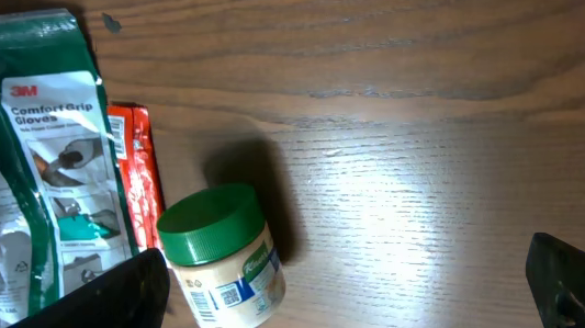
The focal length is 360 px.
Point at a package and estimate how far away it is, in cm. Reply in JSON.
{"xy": [130, 125], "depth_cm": 26.1}
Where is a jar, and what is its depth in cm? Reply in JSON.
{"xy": [221, 251], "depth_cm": 21.5}
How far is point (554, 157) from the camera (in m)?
0.199
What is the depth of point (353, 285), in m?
0.272
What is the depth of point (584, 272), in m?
0.073
